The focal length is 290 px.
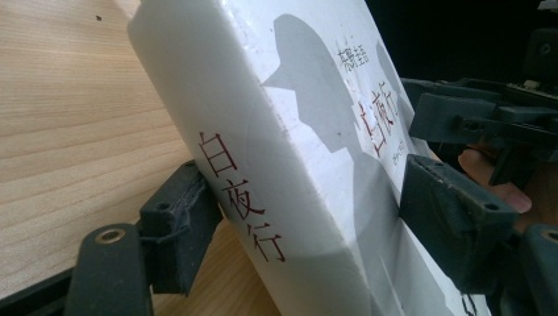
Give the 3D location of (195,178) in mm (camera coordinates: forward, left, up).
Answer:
(83, 24, -6)

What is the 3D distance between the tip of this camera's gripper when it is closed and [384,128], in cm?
4.4

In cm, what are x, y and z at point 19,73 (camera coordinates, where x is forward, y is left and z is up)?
(14.0, 12.8, 4.2)

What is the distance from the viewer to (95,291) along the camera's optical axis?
0.05 metres

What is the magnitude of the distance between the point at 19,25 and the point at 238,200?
17.5 cm

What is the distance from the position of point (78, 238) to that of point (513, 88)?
0.874 feet

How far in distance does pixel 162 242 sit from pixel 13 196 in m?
0.09

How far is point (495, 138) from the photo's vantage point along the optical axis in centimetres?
15.2

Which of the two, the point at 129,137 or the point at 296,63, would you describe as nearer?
the point at 296,63

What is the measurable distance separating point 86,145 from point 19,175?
0.095 ft

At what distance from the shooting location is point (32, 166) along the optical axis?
0.389ft

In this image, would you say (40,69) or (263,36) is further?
(40,69)

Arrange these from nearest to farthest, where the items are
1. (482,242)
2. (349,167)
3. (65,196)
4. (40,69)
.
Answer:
(482,242) < (349,167) < (65,196) < (40,69)

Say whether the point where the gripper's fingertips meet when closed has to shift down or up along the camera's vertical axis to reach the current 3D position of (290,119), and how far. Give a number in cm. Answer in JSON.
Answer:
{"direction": "up", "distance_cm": 1.7}

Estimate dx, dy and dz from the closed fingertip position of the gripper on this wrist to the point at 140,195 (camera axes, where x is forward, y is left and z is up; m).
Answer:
(0.025, 0.077, -0.011)

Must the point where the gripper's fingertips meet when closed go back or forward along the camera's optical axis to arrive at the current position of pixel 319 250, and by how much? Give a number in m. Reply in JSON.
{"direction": "back", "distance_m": 0.038}

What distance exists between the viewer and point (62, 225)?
11.2cm

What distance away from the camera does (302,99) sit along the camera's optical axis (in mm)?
76

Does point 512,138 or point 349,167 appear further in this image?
point 512,138

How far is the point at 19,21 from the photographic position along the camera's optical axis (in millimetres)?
158

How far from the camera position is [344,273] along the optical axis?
7.6cm

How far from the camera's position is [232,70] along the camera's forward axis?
6.6 centimetres

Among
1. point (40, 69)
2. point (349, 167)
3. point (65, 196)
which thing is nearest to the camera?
point (349, 167)

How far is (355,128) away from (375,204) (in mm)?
26

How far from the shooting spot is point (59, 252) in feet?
0.35

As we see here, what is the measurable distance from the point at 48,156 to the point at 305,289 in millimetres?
124

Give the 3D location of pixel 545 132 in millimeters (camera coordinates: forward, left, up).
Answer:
(144, -135, 13)
